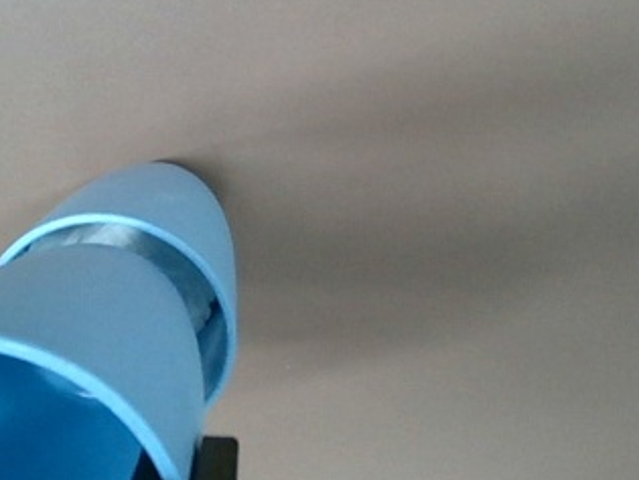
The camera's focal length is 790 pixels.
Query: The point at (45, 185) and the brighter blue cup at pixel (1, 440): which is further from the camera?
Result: The point at (45, 185)
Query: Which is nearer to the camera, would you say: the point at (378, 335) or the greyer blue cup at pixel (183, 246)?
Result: The greyer blue cup at pixel (183, 246)
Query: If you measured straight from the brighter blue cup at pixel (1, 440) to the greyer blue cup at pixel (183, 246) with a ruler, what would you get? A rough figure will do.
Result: Roughly 3 in
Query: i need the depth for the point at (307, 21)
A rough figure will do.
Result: Roughly 12 in
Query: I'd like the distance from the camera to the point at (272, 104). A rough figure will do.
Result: Roughly 12 in
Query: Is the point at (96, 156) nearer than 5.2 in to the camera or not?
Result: No
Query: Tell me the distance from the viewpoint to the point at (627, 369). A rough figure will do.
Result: Roughly 14 in
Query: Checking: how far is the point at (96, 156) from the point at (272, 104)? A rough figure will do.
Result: Roughly 3 in
